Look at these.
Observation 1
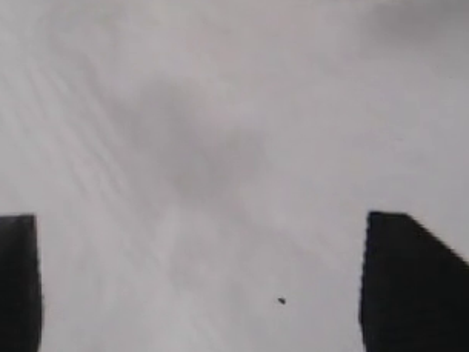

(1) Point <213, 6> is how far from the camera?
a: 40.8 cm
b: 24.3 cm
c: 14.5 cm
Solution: a
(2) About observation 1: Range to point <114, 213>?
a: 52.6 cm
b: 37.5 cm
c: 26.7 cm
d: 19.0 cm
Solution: b
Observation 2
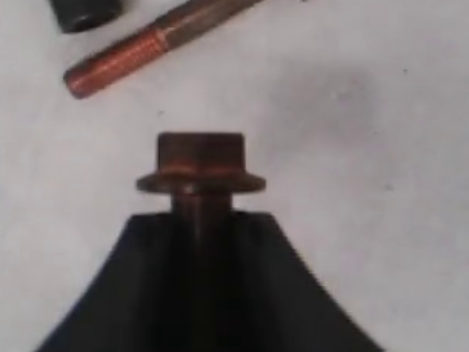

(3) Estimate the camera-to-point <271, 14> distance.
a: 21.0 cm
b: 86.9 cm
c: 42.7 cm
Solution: a
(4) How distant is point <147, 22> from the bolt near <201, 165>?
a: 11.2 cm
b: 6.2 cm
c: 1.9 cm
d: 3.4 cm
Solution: a
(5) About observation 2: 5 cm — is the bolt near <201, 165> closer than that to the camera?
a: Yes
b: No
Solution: b
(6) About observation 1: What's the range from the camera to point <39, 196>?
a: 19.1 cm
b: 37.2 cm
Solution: b
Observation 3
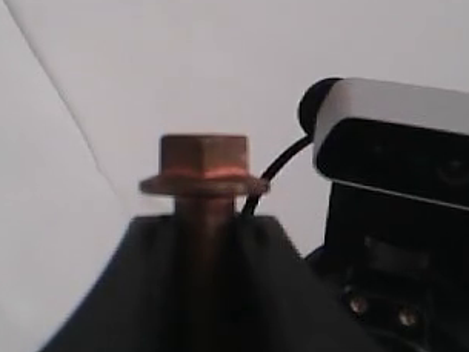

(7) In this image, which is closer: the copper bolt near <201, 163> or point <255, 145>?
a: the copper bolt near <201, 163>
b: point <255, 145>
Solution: a
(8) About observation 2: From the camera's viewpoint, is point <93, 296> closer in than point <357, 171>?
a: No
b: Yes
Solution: b
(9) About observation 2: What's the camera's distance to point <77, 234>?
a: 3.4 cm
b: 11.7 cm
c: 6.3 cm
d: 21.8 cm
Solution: d
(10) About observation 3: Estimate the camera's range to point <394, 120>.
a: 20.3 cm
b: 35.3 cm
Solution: a
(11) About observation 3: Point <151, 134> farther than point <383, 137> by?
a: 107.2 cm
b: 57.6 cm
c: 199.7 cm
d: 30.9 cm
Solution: b
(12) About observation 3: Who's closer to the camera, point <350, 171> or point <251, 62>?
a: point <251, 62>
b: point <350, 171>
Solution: b
